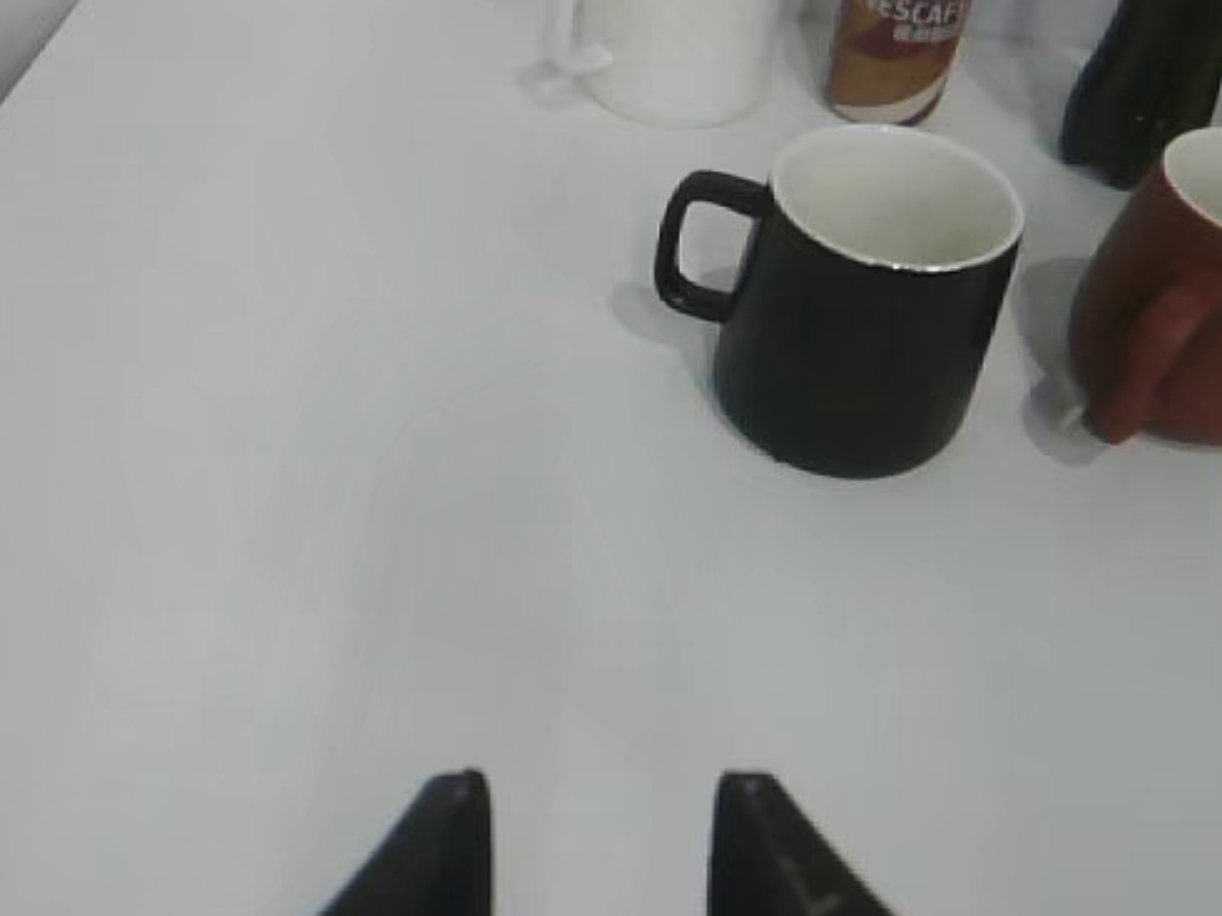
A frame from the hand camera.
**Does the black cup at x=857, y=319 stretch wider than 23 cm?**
no

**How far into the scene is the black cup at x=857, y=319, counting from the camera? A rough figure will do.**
Looks like 37 cm.

